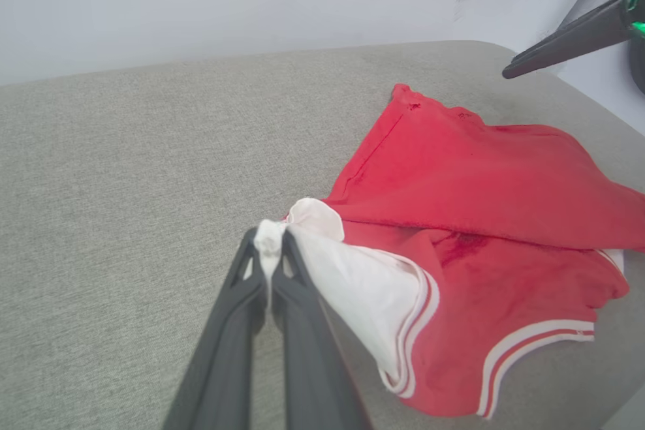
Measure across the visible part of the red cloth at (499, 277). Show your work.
Real size ≈ 23.4 cm
Edges: (342, 172), (591, 338)
Apparent size = √((591 - 342)² + (338 - 172)²) = 299 px
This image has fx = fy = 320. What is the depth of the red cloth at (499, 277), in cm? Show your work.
Distance from the camera = focal length · real size / apparent size = 320 · 23.4 / 299 = 25.0 cm
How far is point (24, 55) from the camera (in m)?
0.465
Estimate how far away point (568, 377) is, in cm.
22.2
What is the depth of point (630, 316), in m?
0.255
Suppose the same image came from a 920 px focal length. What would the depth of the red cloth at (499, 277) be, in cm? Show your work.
Distance from the camera = focal length · real size / apparent size = 920 · 23.4 / 299 = 72.0 cm
